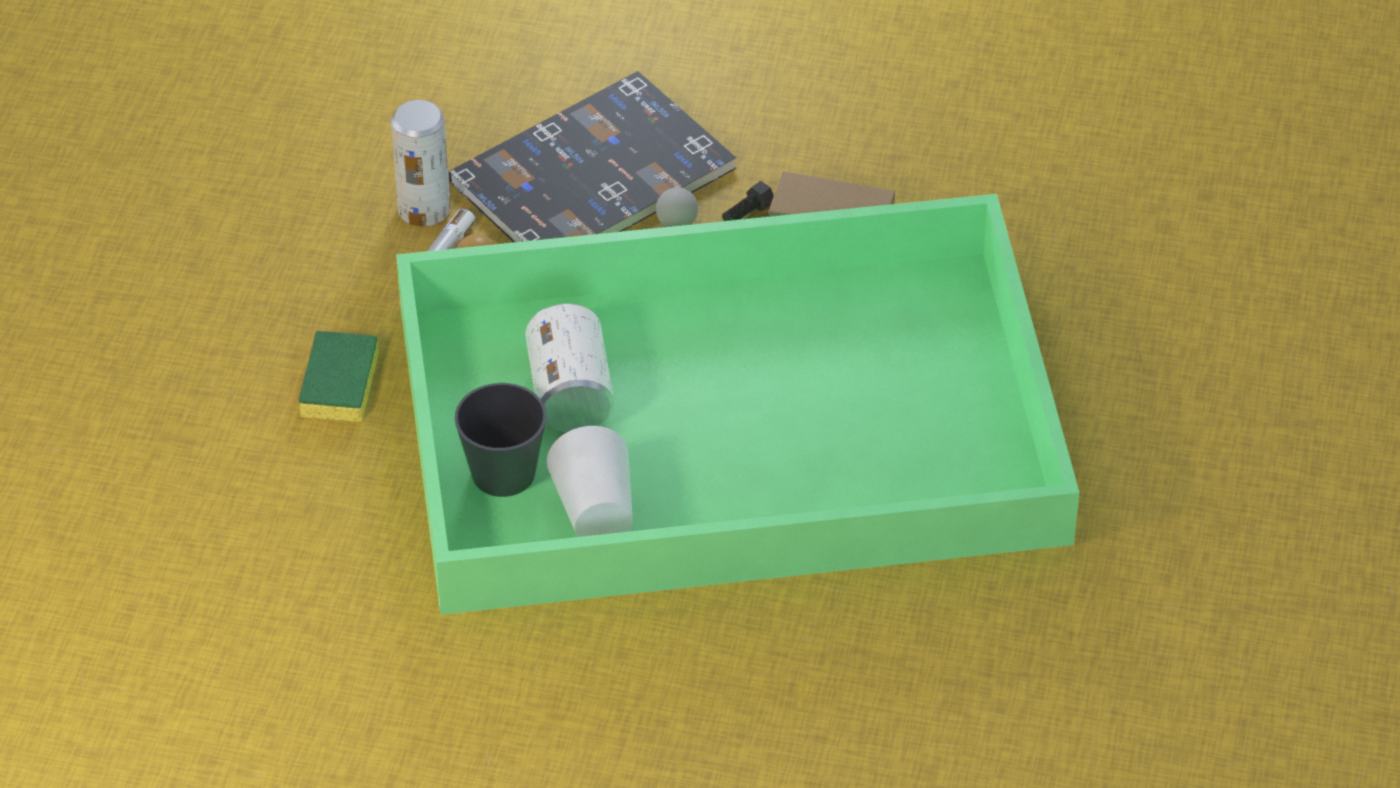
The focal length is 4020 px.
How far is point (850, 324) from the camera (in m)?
3.98
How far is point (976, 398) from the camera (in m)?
3.91
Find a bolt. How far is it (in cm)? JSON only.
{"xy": [751, 202], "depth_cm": 407.5}
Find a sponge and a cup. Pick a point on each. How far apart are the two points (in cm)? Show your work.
Sponge: at (338, 376), depth ≈ 390.1 cm
Cup: at (501, 436), depth ≈ 385.3 cm
Difference in the image plane ≈ 17.1 cm
Depth difference = 390.1 - 385.3 = 4.8 cm
Straight-line distance = √(difference in the image plane² + depth difference²) = √(17.1² + 4.8²) = 17.8 cm
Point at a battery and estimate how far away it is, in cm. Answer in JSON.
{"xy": [454, 231], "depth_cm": 404.4}
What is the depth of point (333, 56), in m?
4.25
